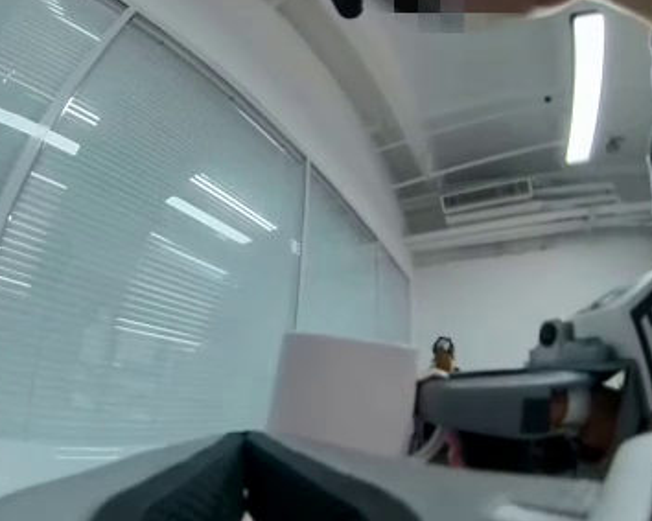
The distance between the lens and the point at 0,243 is 34.5 centimeters.
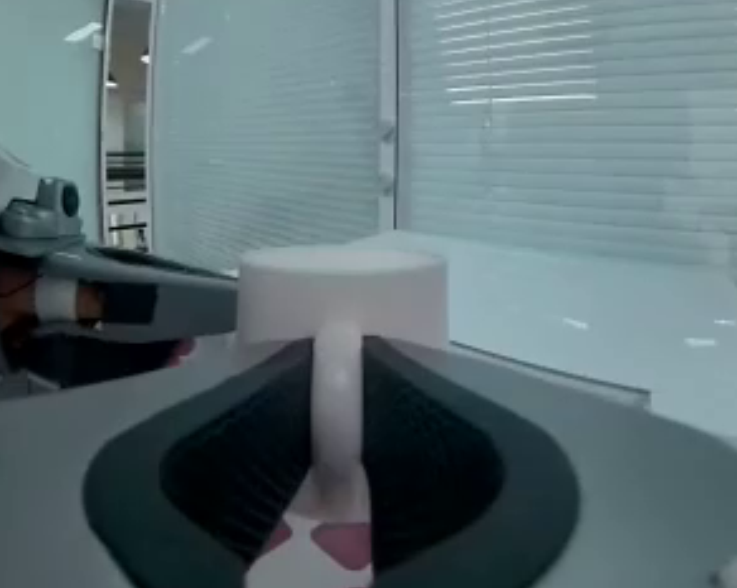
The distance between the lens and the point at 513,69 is 48.1 centimeters.
